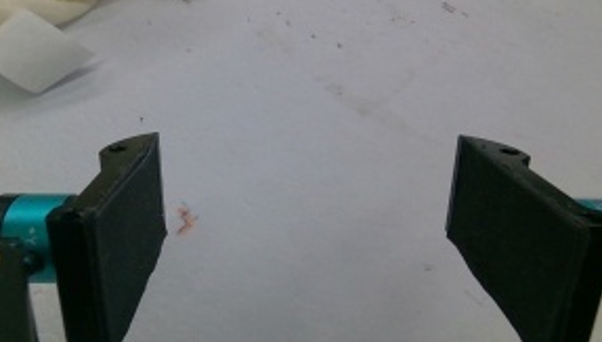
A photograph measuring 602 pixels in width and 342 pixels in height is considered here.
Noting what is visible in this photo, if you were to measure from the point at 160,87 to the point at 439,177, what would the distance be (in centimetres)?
12.7

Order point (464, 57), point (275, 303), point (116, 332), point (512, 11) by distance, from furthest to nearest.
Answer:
point (512, 11) > point (464, 57) > point (275, 303) > point (116, 332)

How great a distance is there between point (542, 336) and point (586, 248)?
17 mm

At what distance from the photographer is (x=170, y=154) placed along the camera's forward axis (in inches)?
7.10

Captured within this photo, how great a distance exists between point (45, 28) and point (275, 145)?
11.3 cm

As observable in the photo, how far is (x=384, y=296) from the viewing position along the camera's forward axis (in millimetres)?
157

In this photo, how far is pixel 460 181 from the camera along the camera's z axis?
10.6cm

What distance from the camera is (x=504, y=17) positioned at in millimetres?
257

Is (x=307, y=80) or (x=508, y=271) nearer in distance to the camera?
(x=508, y=271)

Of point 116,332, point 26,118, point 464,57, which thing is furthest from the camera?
point 464,57

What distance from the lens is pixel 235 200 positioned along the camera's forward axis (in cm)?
17.2

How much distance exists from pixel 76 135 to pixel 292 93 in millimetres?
95

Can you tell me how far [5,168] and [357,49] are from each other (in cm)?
16.8

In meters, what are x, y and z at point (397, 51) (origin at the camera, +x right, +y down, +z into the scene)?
(0.048, -0.061, 0.232)

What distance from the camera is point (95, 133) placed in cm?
18.3

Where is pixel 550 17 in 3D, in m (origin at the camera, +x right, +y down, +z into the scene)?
(0.139, -0.086, 0.262)

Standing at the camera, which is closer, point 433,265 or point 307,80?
point 433,265

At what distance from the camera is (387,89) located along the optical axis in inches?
8.45

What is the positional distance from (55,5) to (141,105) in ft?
0.243

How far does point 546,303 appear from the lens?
78 millimetres

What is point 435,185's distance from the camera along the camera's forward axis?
18.6 centimetres

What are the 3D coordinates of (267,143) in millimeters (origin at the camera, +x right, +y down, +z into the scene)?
(-14, -11, 189)

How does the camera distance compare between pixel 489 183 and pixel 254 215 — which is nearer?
pixel 489 183
